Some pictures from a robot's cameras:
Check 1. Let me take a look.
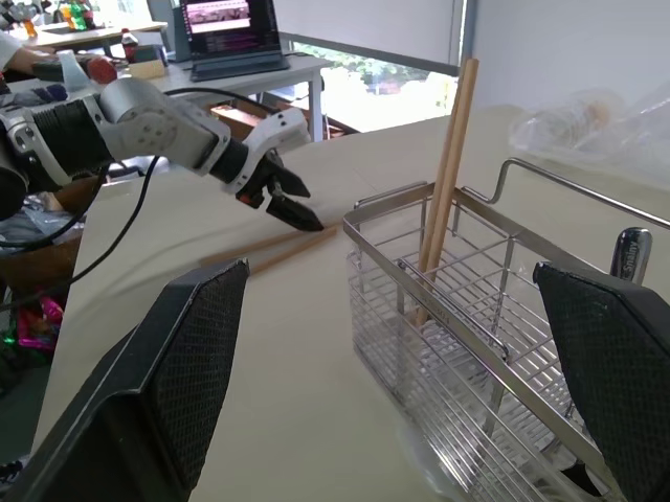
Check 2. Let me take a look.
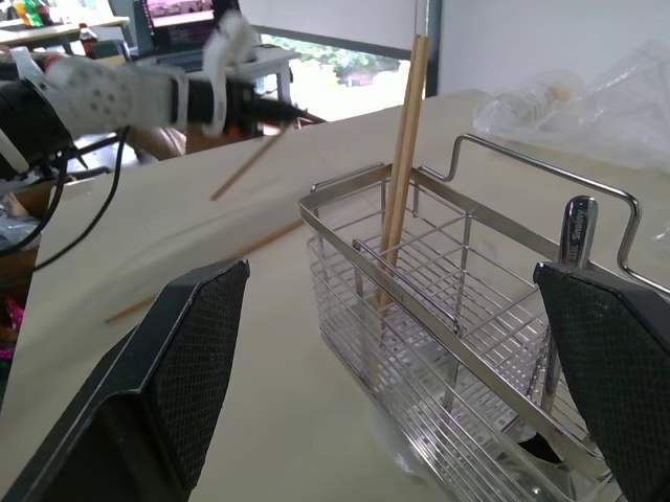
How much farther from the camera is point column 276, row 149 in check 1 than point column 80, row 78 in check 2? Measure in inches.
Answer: 4.9 inches
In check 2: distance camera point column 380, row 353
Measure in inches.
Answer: 10.7 inches
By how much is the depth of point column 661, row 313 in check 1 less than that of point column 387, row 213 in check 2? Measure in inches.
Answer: 8.9 inches
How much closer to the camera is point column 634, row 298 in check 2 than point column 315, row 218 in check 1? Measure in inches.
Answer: 17.0 inches
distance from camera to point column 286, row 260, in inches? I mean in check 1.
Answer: 18.7 inches
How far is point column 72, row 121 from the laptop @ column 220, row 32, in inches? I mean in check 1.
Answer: 42.0 inches
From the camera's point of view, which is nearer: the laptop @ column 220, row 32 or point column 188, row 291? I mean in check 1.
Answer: point column 188, row 291
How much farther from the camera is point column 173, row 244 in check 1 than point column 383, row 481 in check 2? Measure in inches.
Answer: 10.2 inches
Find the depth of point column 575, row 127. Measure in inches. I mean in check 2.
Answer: 21.9 inches
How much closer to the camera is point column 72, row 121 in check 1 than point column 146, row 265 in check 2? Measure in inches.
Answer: 5.1 inches
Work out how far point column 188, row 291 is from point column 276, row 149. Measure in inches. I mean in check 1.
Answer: 15.8 inches
